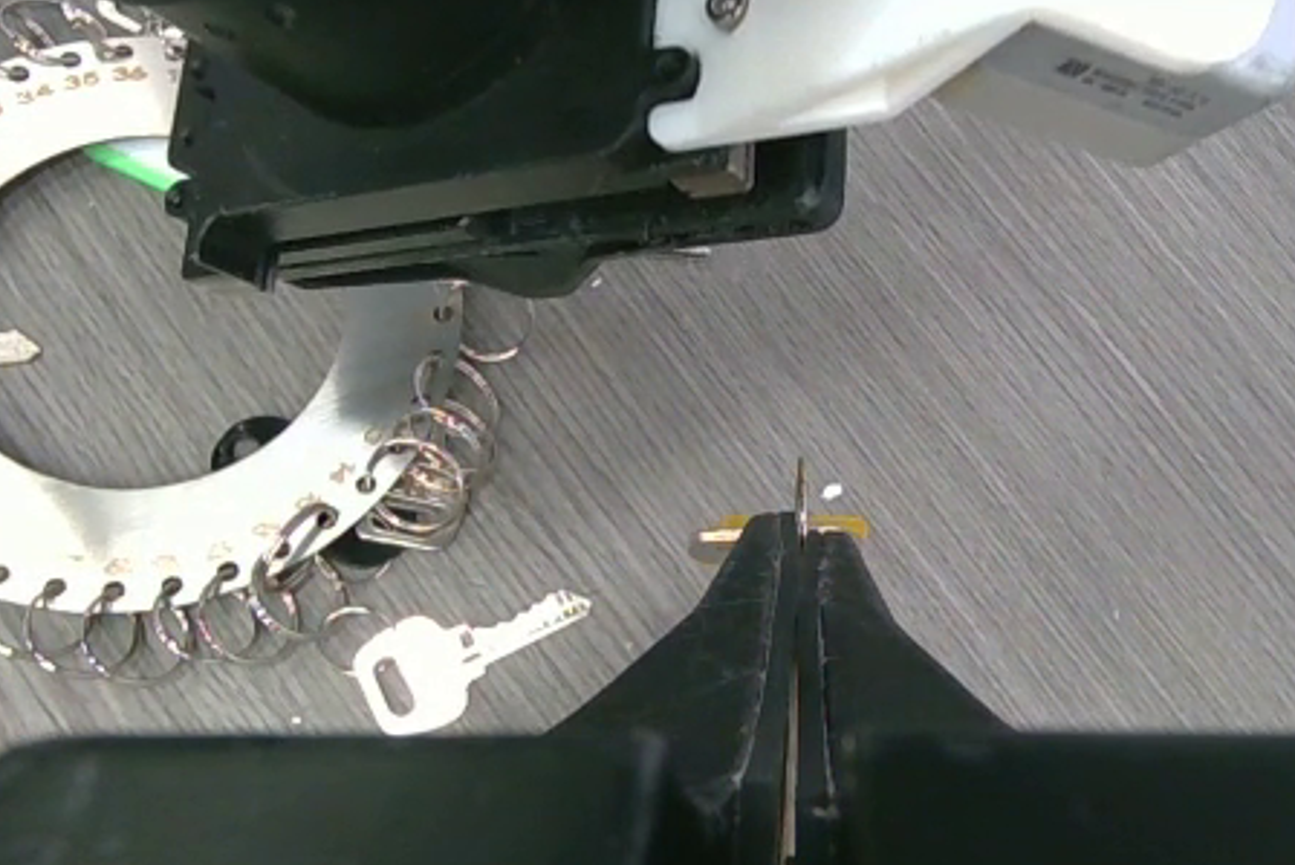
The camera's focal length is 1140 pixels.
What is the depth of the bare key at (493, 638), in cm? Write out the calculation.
Physical size ≈ 5.1 cm
Opposite edges: (367, 702), (579, 596)
Size in pixels = √((579 − 367)² + (702 − 596)²) = 237 px
Depth = focal length × physical size / size in pixels = 1140 × 5.1 / 237 = 24.5 cm
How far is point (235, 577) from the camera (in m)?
0.251
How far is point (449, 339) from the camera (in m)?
0.274
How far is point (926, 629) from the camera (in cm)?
28.2
